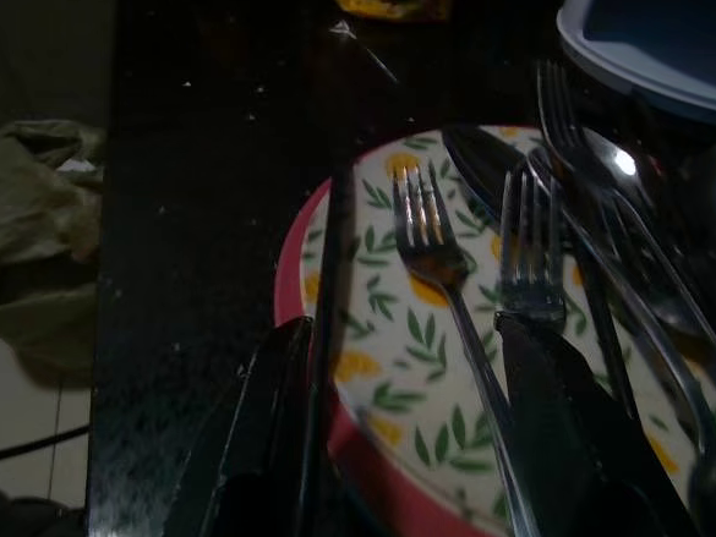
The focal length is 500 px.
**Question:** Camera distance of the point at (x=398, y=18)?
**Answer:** Roughly 0.38 m

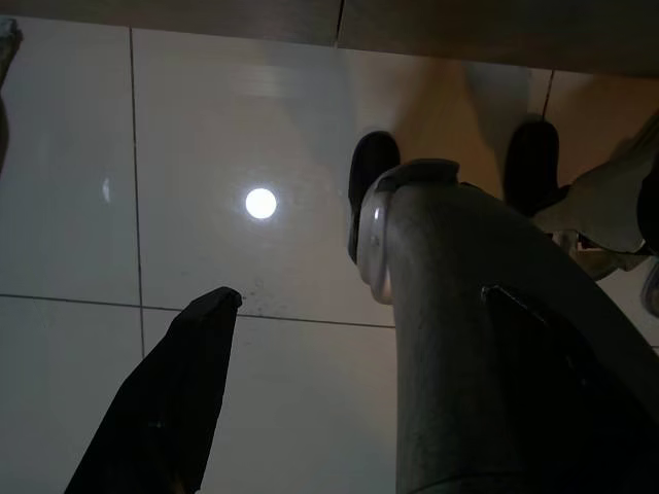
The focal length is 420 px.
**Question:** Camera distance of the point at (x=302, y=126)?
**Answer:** Roughly 0.57 m

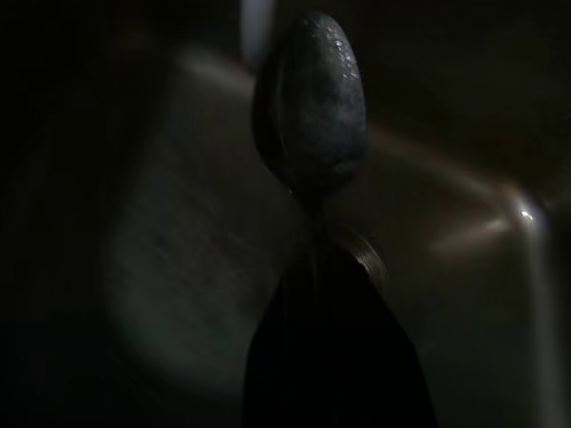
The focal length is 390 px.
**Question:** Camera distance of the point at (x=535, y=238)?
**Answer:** Roughly 0.37 m

